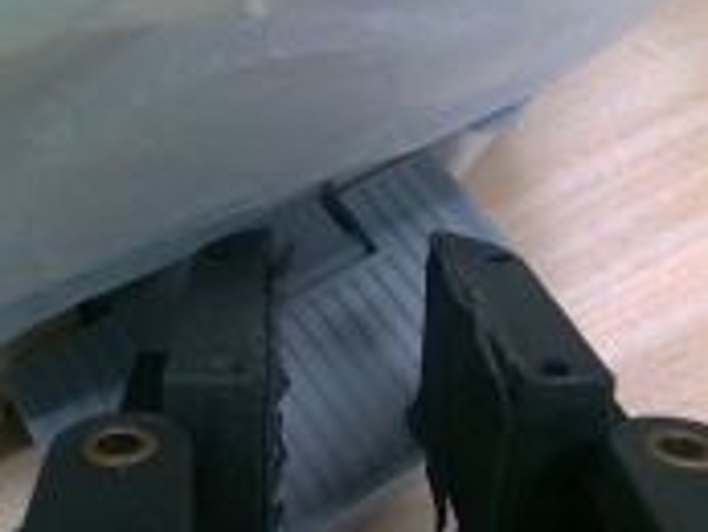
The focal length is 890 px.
[request] hey which is further back, the ribbed grey pedal located at column 374, row 374 or the spot at column 190, row 513
[reply] ribbed grey pedal located at column 374, row 374
[request] Which is more close to camera, the spot at column 705, row 452 or the spot at column 611, row 186?
[reply] spot at column 705, row 452
[request] Where along the depth axis is the spot at column 227, row 133, counting from the camera? [cm] Digits only.
[reply] 7.0
[request] Which of these is closer to the viewer: the spot at column 570, row 423 or the spot at column 669, row 300?
[reply] spot at column 570, row 423
